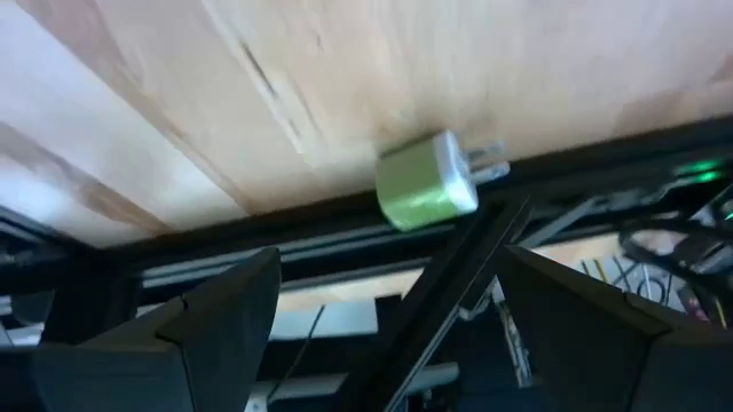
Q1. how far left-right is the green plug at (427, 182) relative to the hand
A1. Best guess: 1.4 cm right.

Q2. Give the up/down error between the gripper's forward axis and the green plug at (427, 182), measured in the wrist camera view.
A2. Estimate: 1.2 cm up.

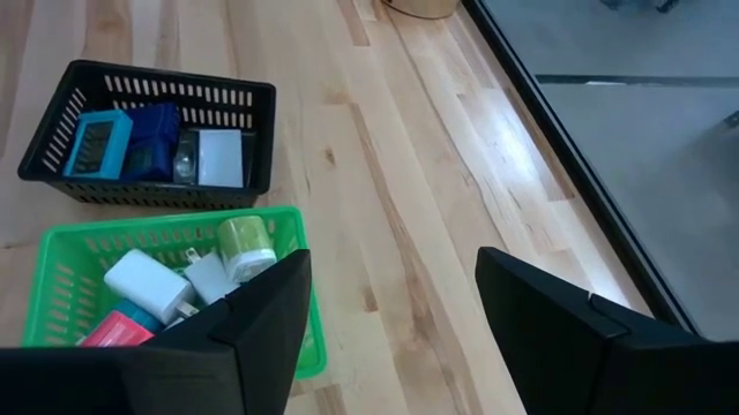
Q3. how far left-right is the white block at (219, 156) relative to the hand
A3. Best guess: 13.7 cm left.

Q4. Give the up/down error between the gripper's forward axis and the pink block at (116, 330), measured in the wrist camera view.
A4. Estimate: 8.5 cm down.

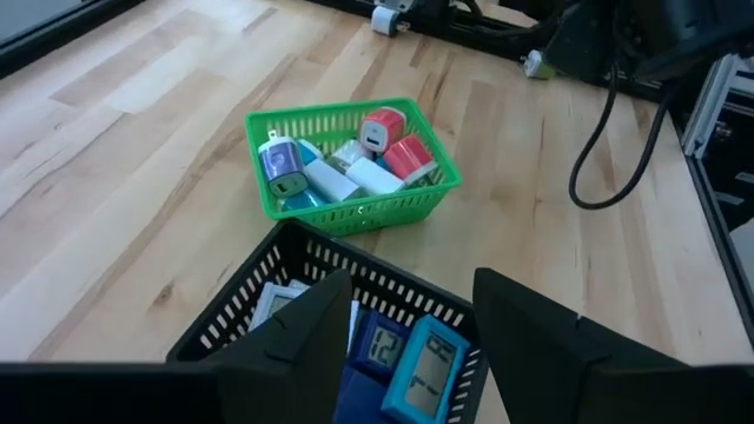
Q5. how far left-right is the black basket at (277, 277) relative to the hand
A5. Best guess: 8.2 cm left.

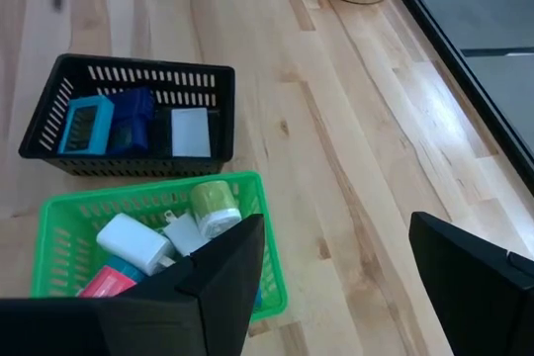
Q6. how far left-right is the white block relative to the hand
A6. Best guess: 13.4 cm left.

